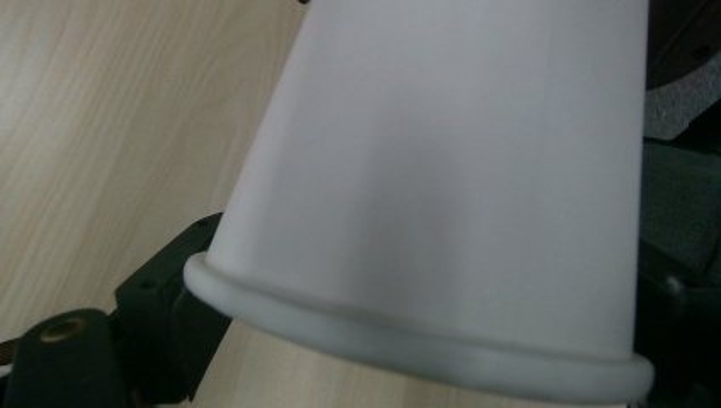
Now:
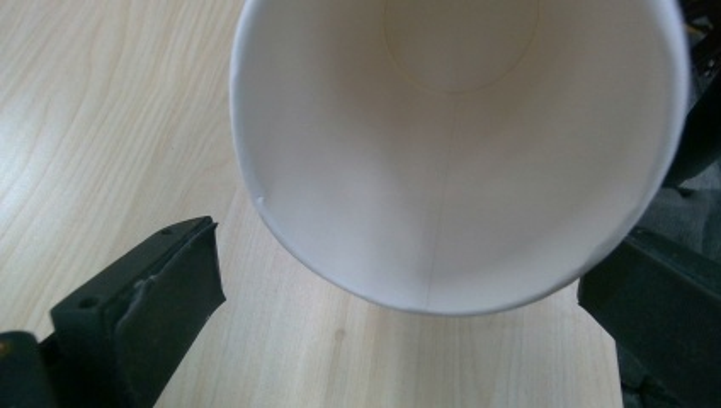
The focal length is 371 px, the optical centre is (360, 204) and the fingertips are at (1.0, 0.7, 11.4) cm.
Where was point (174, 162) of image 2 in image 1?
[170, 96]
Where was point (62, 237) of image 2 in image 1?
[53, 172]
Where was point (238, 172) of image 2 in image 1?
[239, 112]
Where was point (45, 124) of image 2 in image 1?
[29, 45]
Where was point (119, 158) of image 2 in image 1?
[111, 89]
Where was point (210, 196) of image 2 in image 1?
[207, 137]
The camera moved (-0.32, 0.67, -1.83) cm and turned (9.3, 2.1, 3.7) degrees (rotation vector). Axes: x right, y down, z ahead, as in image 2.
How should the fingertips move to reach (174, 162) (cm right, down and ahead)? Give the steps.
In image 1: (170, 96)
Lens distortion: small
Corrected for the turn = (170, 96) rotated by (-9.3, -2.1, -3.7) degrees = (154, 170)
Parallax in x = 154 - 174 = -20 px
Pixels from centre = 154 - 360 = -206 px
Depth = (focal length * move right - pixels from centre * move ahead) / parallax = (371 * (-0.32) - (-206) * (-1.83)) / (-20) = (-118.72 - 376.98) / (-20) = -495.7 / (-20) = 24.8 cm
Right of the camera ~ -12.6 cm
Down from the camera ~ -2.8 cm
From the fingertips = (right, down, depth) - fingertips = (-12.6, -2.8, 24.8) - (1.0, 0.7, 11.4) = (-13.6, -3.5, 13.4) cm
Is that point where the fingertips would close? no
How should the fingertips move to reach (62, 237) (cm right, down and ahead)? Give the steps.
In image 1: (53, 172)
Lens distortion: small
Corrected for the turn = (53, 172) rotated by (-9.3, -2.1, -3.7) degrees = (29, 253)
Parallax in x = 29 - 62 = -33 px
Pixels from centre = 29 - 360 = -331 px
Depth = (focal length * move right - pixels from centre * move ahead) / parallax = (371 * (-0.32) - (-331) * (-1.83)) / (-33) = (-118.72 - 605.73) / (-33) = -724.45 / (-33) = 22.0 cm
Right of the camera ~ -18.0 cm
Down from the camera ~ 2.0 cm
From the fingertips = (right, down, depth) - fingertips = (-18.0, 2.0, 22.0) - (1.0, 0.7, 11.4) = (-19.0, 1.3, 10.6) cm
Is that point where the fingertips would close? no
